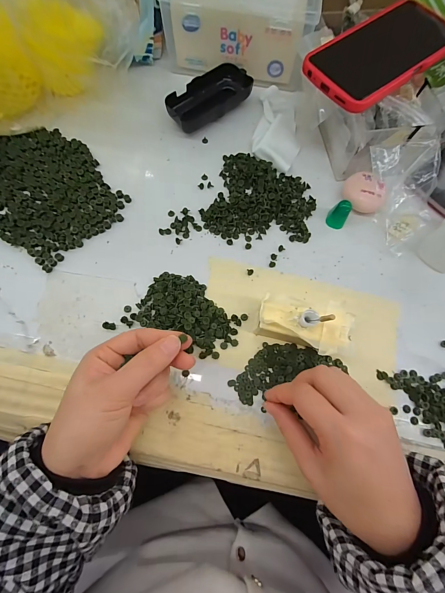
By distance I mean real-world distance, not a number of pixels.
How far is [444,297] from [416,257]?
0.164 feet

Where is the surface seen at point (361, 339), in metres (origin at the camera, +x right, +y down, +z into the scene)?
(0.138, 0.042, 0.280)

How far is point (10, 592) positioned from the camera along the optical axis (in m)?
0.188

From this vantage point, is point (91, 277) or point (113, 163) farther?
point (113, 163)

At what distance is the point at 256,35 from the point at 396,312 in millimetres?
350

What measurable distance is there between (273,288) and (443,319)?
17.8cm

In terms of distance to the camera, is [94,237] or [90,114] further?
[90,114]

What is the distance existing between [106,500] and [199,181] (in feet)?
1.022

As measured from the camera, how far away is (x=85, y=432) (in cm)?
18.5

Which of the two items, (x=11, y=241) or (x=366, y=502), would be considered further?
(x=11, y=241)

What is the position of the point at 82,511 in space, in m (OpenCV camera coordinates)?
(-0.087, 0.134, 0.176)

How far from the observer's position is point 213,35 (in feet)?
1.096

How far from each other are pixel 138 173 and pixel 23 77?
0.506 feet

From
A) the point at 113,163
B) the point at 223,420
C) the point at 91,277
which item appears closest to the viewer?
the point at 223,420

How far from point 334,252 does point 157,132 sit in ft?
0.863

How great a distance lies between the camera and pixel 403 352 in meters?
0.279

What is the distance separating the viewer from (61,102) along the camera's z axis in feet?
1.150

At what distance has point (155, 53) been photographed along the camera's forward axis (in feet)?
1.231

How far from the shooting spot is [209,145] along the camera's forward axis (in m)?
0.347

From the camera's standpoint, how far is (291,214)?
313 millimetres

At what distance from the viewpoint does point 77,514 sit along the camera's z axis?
0.172 metres

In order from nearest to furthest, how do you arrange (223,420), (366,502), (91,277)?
1. (366,502)
2. (223,420)
3. (91,277)

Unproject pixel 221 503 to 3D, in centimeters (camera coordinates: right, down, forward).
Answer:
(-0.1, 24.8, 33.8)
